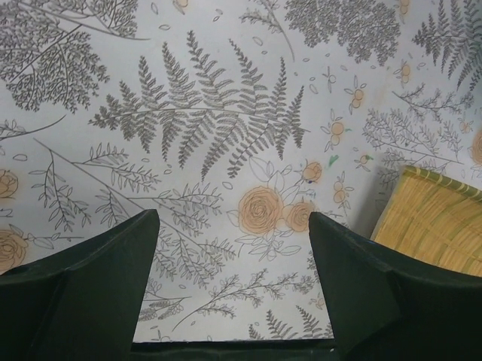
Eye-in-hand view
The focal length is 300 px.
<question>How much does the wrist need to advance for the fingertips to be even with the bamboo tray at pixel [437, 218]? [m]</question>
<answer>0.084 metres</answer>
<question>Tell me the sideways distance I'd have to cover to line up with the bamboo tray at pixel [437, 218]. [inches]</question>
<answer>8.2 inches right</answer>
